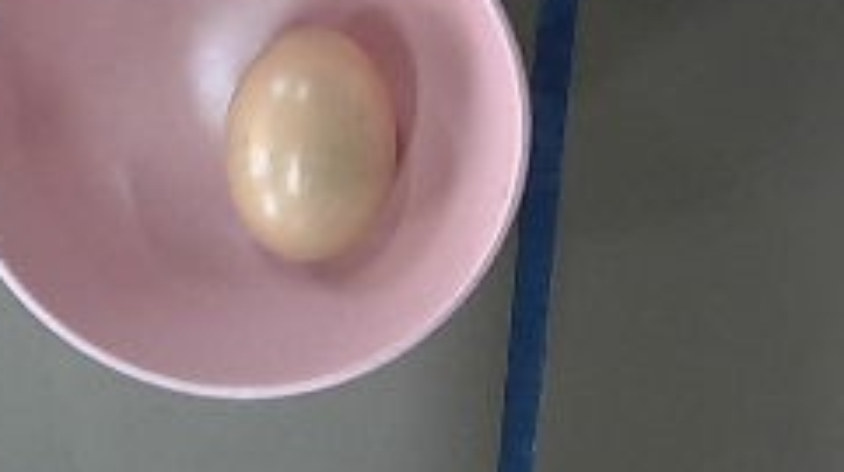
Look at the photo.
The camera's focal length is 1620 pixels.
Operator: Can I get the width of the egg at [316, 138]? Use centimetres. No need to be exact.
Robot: ~4 cm
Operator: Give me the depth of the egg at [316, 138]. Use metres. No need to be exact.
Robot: ~0.40 m
